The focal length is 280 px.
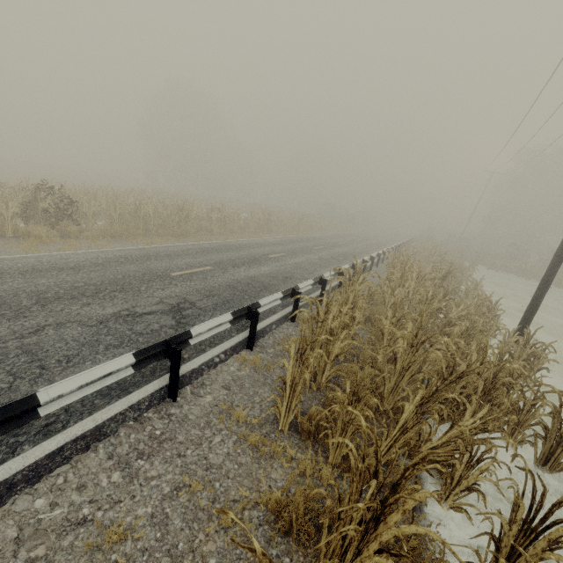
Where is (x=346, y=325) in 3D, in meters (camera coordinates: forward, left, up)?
(5.77, -1.32, -0.91)

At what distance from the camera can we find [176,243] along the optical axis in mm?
14070

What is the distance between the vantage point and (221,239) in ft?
54.0

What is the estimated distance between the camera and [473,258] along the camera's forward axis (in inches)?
1243

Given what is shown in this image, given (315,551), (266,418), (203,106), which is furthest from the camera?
(203,106)

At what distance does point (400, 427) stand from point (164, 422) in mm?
3153

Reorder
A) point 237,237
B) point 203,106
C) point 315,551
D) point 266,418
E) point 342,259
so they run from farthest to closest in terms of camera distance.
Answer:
point 203,106, point 237,237, point 342,259, point 266,418, point 315,551

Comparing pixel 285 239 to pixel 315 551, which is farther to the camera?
pixel 285 239

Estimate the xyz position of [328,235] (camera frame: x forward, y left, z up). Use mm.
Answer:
(29234, -4888, 4796)

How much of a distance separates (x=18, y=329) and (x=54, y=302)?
1147 millimetres

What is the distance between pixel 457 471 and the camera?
3.58m

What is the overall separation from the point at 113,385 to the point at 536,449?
269 inches

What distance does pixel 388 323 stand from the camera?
597 cm

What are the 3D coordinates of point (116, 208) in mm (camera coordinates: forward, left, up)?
(13539, 7933, 3533)

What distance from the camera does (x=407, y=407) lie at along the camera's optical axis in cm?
350

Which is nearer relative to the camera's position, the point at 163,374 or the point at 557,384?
the point at 163,374

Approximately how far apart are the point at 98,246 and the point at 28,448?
9.51m

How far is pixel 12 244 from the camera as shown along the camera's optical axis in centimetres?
945

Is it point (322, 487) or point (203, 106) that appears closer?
point (322, 487)

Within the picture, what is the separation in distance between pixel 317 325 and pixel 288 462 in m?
2.11

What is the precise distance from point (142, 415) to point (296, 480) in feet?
7.19

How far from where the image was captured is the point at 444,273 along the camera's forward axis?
11828 millimetres

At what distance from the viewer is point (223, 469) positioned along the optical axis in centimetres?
337
